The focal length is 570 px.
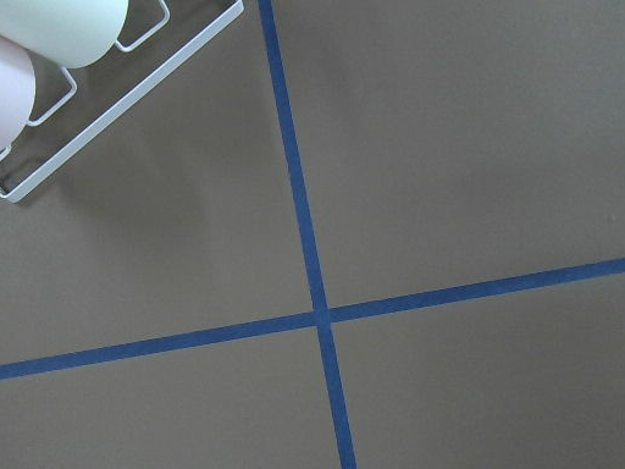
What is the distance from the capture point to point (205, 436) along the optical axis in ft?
1.20

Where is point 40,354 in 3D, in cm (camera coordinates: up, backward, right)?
(-8.2, -37.8, -18.5)

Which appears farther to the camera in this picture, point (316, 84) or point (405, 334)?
point (316, 84)

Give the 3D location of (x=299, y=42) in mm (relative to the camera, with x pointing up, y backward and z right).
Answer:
(139, -417, -9)

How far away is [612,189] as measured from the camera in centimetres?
39.1

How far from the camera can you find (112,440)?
0.37 metres

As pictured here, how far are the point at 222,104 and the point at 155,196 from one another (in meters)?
0.08

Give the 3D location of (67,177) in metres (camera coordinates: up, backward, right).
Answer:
(0.041, -0.401, -0.175)

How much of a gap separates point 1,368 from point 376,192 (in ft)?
0.93

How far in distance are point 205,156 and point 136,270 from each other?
9.3 centimetres

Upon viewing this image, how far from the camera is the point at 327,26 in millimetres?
419

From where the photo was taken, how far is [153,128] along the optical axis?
16.02 inches

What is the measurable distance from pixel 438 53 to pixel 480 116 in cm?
5.5

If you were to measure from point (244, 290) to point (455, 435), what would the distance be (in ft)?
0.55

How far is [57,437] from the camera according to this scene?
366 mm

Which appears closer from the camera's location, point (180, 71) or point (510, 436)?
point (510, 436)

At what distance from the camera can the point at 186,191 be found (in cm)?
39.8

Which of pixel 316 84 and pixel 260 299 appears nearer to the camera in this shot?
pixel 260 299

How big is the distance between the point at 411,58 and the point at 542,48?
0.300ft

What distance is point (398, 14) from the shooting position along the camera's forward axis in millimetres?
419

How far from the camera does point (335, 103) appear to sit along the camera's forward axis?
1.338ft
